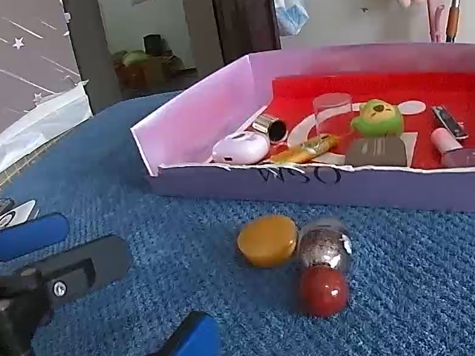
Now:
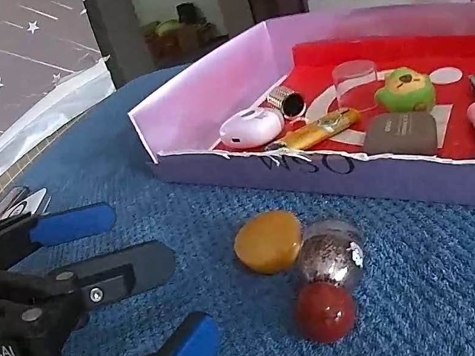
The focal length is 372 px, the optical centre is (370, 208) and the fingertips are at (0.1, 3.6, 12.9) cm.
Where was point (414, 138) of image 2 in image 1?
[388, 158]
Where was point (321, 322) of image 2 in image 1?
[320, 299]
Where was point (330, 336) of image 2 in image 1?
[328, 310]
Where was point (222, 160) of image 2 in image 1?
[222, 172]
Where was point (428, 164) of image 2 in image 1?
[403, 174]
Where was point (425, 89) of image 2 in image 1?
[395, 118]
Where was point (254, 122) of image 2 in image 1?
[244, 144]
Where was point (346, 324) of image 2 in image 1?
[342, 301]
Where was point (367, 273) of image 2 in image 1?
[355, 263]
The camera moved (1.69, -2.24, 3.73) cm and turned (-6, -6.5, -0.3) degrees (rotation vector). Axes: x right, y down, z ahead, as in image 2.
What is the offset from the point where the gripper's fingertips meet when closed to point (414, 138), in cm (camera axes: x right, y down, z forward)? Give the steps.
In image 1: (388, 158)
Lens distortion: small
Without the rotation = (388, 158) rotated by (6, 6.5, 0.3) degrees = (432, 117)
Disparity in y = 117 - 138 = -21 px
Pixels from centre = 117 - 208 = -91 px
Depth = (focal length · move down - pixels from centre · move ahead) / disparity = (372 · (-2.24) - (-91) · 3.73) / (-21) = (-833.28 - (-339.43)) / (-21) = -493.85 / (-21) = 23.5 cm
Right of the camera = (x - centre x) · depth / focal length = (414 - 370) · 23.5 / 372 = 2.8 cm
Down from the camera = (y - centre y) · depth / focal length = (138 - 208) · 23.5 / 372 = -4.4 cm
From the fingertips = (right, down, depth) - fingertips = (2.8, -4.4, 23.5) - (0.1, 3.6, 12.9) = (2.7, -8.0, 10.6) cm
Is that point where the fingertips would close? no
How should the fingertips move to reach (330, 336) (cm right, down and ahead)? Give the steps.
In image 1: (328, 310)
Lens distortion: small
Without the rotation = (328, 310) rotated by (6, 6.5, 0.3) degrees = (370, 268)
Disparity in y = 268 - 336 = -68 px
Pixels from centre = 268 - 208 = 60 px
Depth = (focal length · move down - pixels from centre · move ahead) / disparity = (372 · (-2.24) - 60 · 3.73) / (-68) = (-833.28 - 223.8) / (-68) = -1057.08 / (-68) = 15.5 cm
Right of the camera ≈ -1.7 cm
Down from the camera ≈ 5.6 cm
From the fingertips = (right, down, depth) - fingertips = (-1.7, 5.6, 15.5) - (0.1, 3.6, 12.9) = (-1.8, 2.0, 2.6) cm
Is that point where the fingertips would close? no
